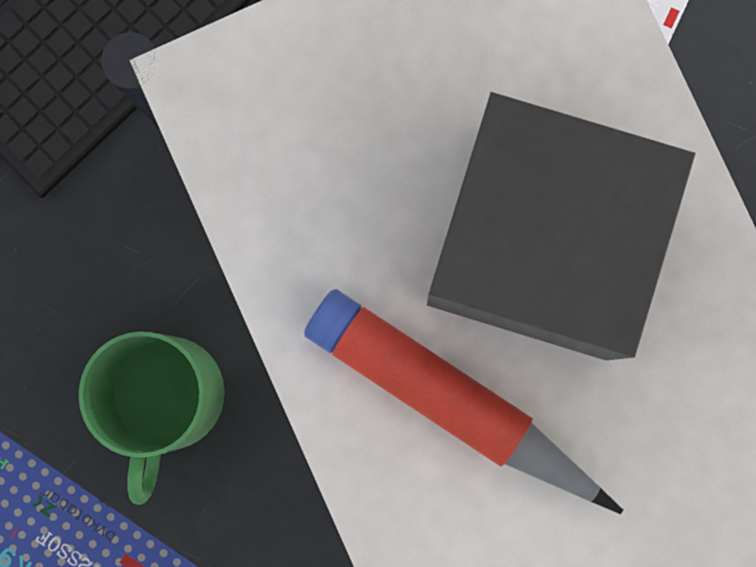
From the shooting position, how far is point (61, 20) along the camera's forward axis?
1059 millimetres

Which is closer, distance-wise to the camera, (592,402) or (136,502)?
(592,402)

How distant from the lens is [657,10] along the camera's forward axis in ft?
3.380

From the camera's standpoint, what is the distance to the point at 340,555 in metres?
1.042

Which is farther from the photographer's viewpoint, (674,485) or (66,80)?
(66,80)

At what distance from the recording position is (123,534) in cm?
179.8

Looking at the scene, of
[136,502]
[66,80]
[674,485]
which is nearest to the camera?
[674,485]

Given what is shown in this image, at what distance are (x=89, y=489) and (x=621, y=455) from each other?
69.2 cm

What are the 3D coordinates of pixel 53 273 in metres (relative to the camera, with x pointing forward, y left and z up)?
(1.063, 0.250, 0.008)

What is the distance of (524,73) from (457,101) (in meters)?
0.023

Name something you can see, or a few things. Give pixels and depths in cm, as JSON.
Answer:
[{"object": "cube", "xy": [560, 229], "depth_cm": 38.0}, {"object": "marker", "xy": [445, 395], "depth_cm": 41.9}]

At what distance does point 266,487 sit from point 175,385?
104 mm

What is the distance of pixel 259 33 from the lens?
1.465 ft

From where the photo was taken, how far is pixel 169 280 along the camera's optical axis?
106.0 cm

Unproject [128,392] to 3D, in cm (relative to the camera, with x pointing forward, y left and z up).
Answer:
(105.1, 18.9, -8.3)

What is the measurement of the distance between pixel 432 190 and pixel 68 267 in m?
0.672

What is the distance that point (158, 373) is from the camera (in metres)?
1.051

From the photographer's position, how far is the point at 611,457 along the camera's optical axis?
0.434m
